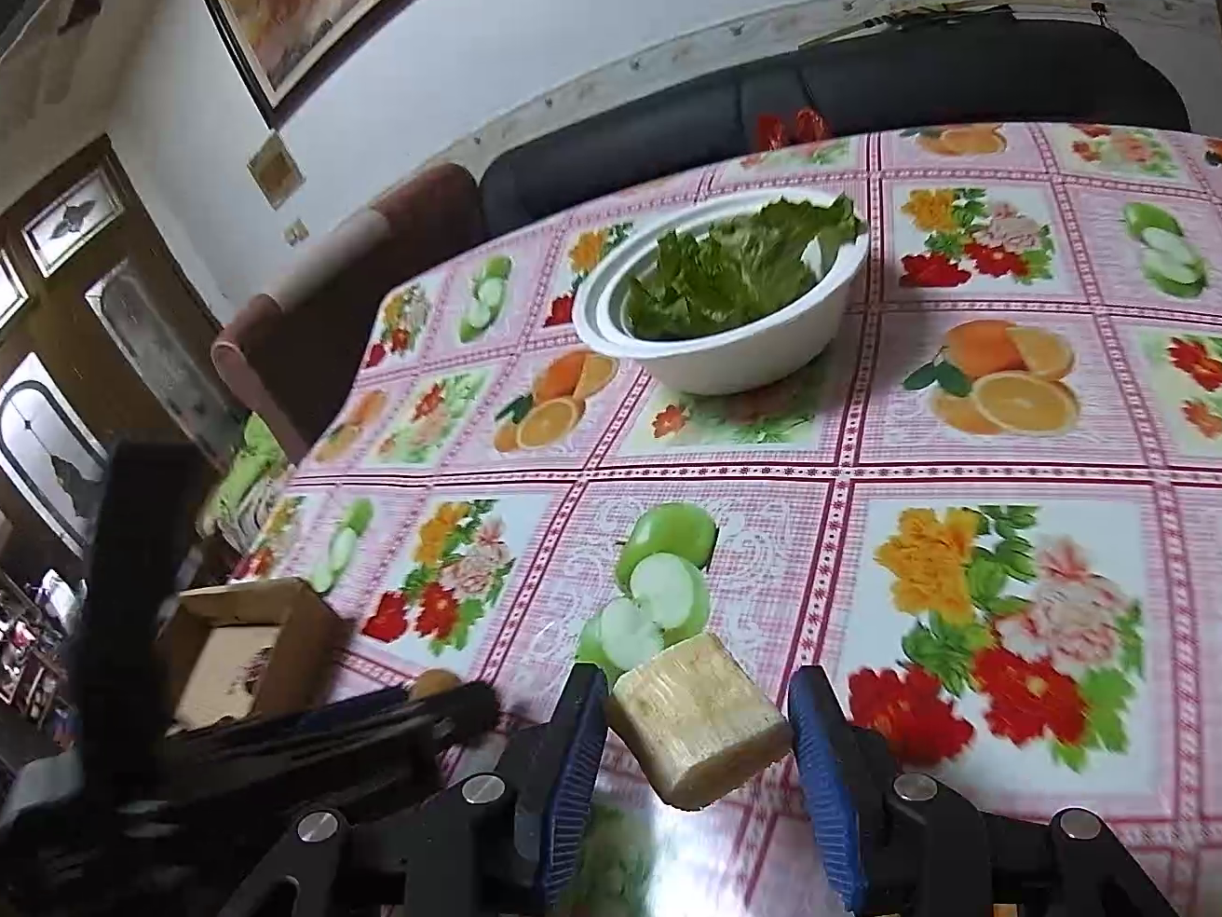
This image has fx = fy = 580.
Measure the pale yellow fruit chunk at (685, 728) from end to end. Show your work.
True span ~ 2.8 cm
Opposite edges: (638, 761), (753, 681)
Span in pixels = sqrt((753 - 638)**2 + (761 - 681)**2) = 140 px
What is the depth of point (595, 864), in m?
0.15
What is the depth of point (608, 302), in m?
0.28
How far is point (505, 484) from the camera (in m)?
0.29
